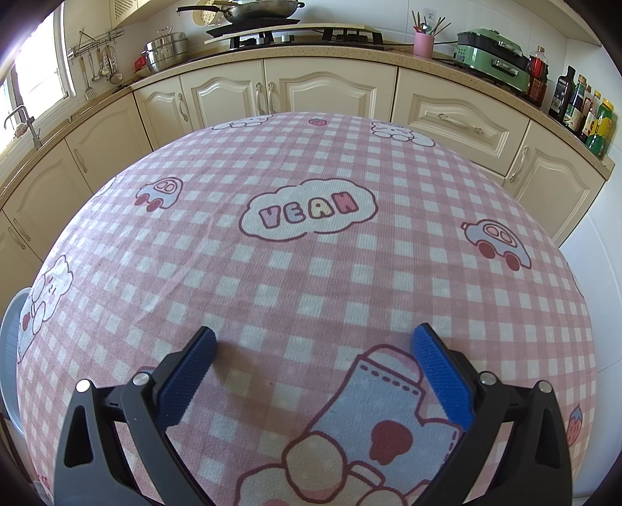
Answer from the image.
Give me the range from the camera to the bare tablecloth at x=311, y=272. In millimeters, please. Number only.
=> 134
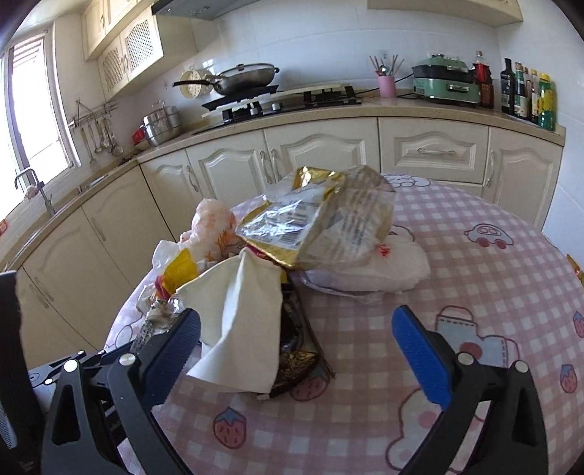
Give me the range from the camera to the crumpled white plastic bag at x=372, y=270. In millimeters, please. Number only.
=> 170
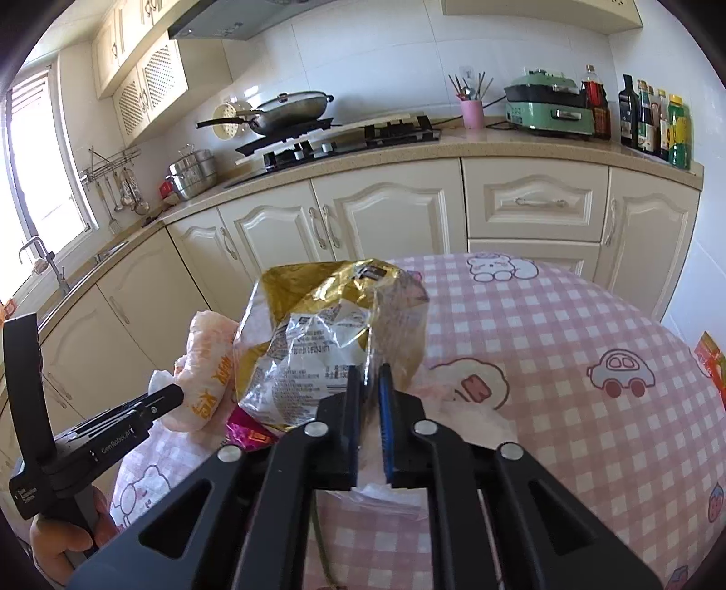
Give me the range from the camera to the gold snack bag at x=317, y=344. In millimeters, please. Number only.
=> 130
